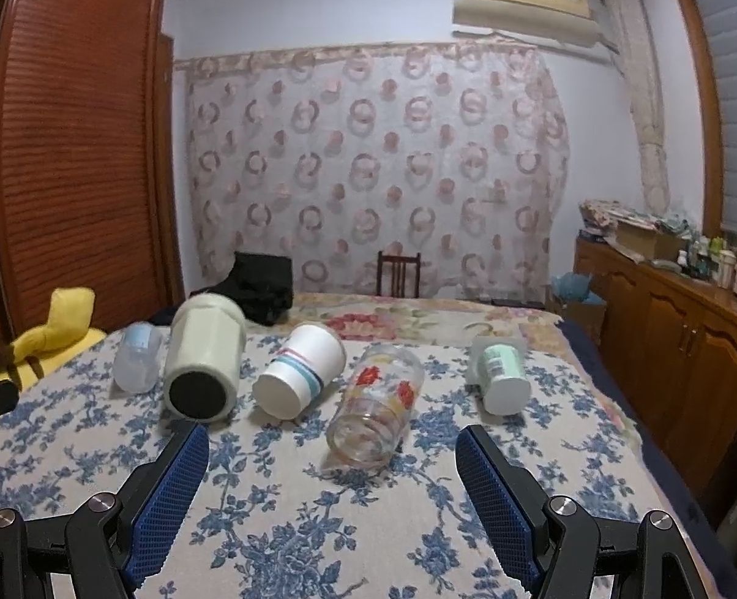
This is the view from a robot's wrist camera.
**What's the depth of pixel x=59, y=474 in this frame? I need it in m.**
0.207 meters

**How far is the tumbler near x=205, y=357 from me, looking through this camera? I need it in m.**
0.296 meters

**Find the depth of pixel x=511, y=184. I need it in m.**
1.945 meters

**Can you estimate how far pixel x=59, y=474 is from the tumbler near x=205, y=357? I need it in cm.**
17.3 centimeters

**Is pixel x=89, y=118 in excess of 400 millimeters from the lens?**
yes

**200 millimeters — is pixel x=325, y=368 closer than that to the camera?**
no

